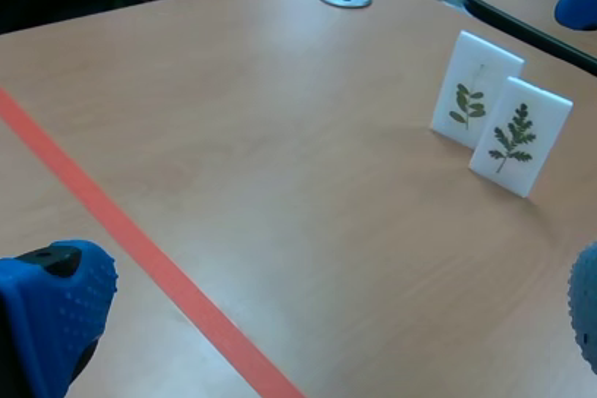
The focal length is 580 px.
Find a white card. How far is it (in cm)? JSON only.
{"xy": [479, 66], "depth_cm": 48.4}
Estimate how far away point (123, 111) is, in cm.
48.9
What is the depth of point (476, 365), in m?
0.356
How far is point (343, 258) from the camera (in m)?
0.404
